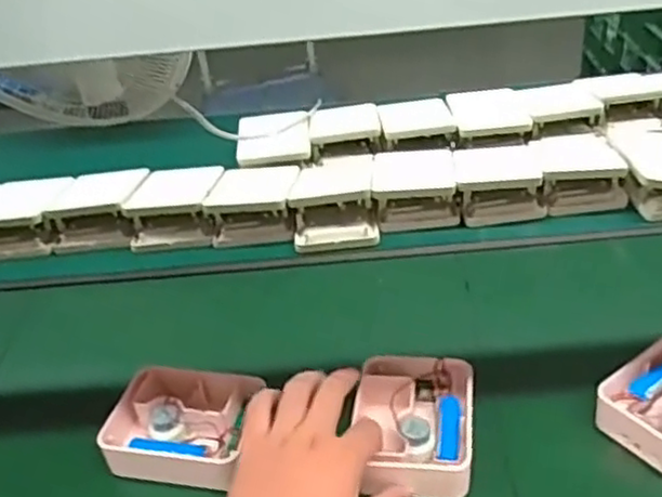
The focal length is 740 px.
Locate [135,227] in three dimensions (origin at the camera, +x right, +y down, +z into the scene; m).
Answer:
(-0.241, -0.025, 0.924)

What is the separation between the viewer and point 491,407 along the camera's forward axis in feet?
2.13

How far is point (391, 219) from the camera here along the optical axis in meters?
0.90

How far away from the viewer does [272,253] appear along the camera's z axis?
0.88 metres

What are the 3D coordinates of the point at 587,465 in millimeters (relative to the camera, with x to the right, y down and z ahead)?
(214, 180, 605)

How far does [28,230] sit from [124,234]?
0.12 meters

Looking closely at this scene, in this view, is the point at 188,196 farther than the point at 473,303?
Yes

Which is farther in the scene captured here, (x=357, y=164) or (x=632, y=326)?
(x=357, y=164)

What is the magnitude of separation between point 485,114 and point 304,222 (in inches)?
13.16

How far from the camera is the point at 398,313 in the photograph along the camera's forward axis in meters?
0.86

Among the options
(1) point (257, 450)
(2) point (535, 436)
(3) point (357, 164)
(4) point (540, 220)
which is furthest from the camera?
(3) point (357, 164)

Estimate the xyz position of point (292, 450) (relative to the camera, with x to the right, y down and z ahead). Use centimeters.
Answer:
(-2.7, 14.5, 52.9)

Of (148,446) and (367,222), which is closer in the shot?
(148,446)

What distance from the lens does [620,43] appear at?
1611 millimetres

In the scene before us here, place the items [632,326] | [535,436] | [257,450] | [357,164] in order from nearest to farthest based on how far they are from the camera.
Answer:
[257,450]
[535,436]
[632,326]
[357,164]

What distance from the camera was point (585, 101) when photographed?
1.04 meters

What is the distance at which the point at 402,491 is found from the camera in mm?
570

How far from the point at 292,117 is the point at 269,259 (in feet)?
1.02

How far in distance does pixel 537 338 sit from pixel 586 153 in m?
0.25

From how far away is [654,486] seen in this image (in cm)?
58.1

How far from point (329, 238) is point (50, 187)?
403mm

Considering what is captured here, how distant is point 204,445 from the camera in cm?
64.3

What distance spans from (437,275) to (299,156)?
0.29m
